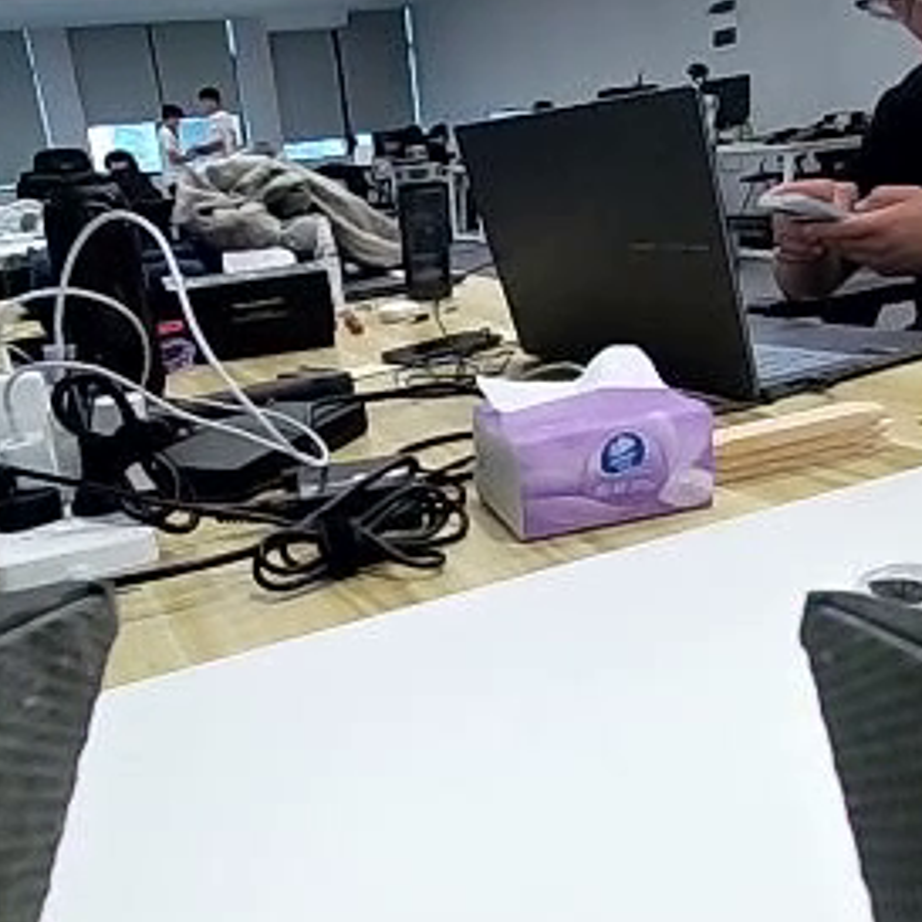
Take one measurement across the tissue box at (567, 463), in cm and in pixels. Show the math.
Real size ≈ 14.2 cm
Endpoints: (476, 477), (710, 443)
Size in pixels = √((710 − 476)² + (477 − 443)²) = 236 px
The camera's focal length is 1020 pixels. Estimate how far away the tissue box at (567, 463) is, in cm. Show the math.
Depth = focal length × real size / size in pixels = 1020 × 14.2 / 236 = 61.4 cm
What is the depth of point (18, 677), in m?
0.080
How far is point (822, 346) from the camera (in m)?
0.965
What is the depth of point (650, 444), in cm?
58.2
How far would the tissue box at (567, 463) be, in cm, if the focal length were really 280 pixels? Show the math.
Depth = focal length × real size / size in pixels = 280 × 14.2 / 236 = 16.8 cm
